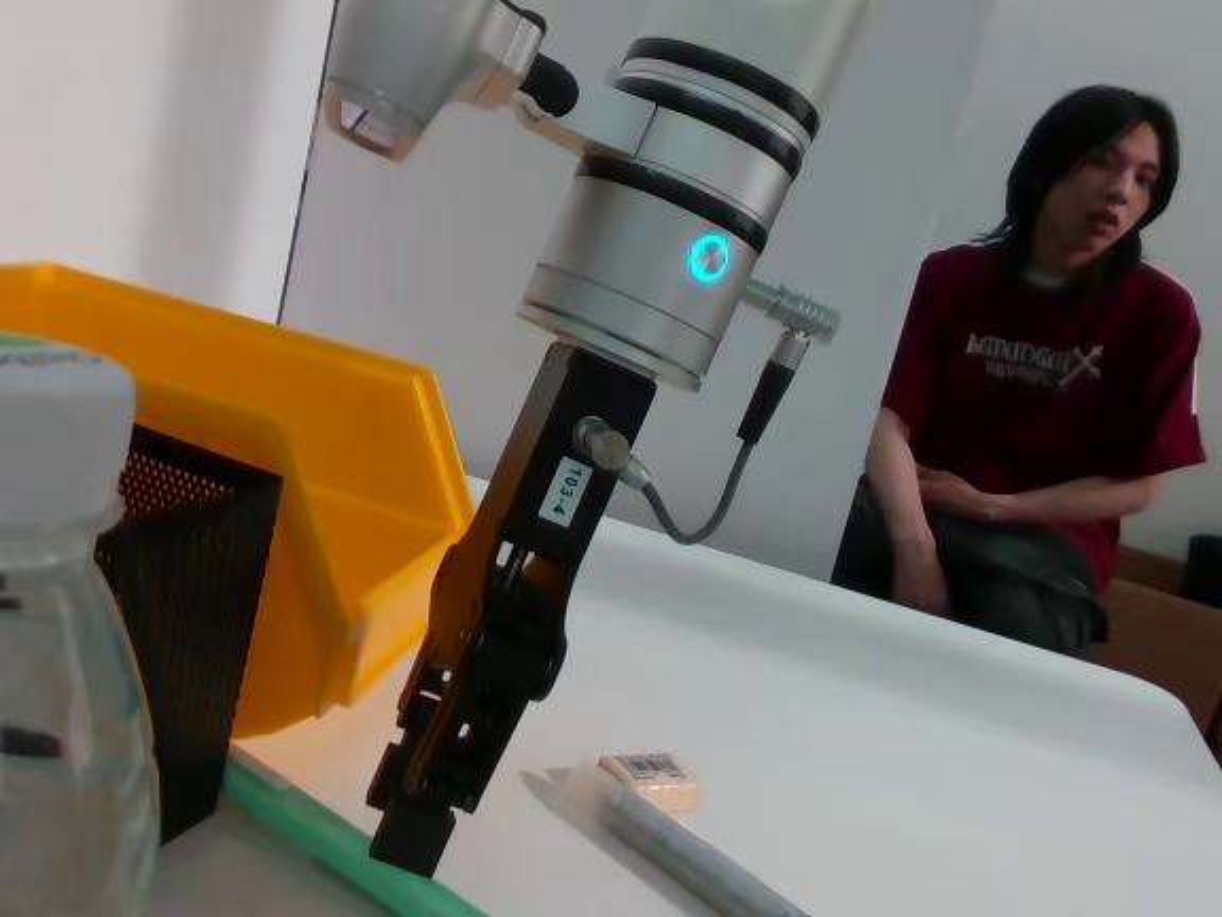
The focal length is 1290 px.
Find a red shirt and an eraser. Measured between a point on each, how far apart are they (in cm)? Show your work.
Red shirt: pixel (1025, 387), depth ≈ 211.0 cm
Eraser: pixel (654, 777), depth ≈ 46.5 cm
Gap across the image ≈ 78.0 cm
Depth gap = 211.0 − 46.5 = 164.5 cm
Straight-line distance = √(gap across the image² + depth gap²) = √(78.0² + 164.5²) = 182.1 cm
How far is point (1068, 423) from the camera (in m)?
2.099
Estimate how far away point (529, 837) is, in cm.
42.6
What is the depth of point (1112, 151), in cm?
185.3
